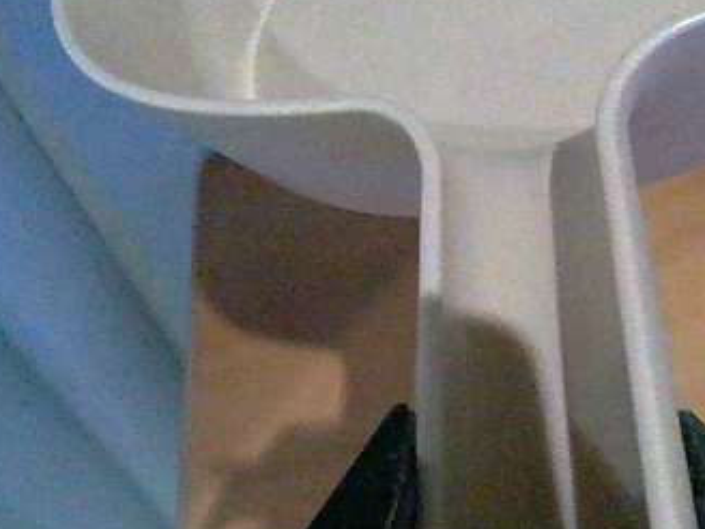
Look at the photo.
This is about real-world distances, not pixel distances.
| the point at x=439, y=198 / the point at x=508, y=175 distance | 1.5cm |
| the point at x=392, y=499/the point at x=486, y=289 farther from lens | The point at x=486, y=289 |
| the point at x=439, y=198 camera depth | 11.0cm |
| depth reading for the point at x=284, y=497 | 36.1cm |
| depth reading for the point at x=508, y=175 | 12.0cm |
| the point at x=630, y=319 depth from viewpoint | 8.9cm |
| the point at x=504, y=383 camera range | 10.3cm |
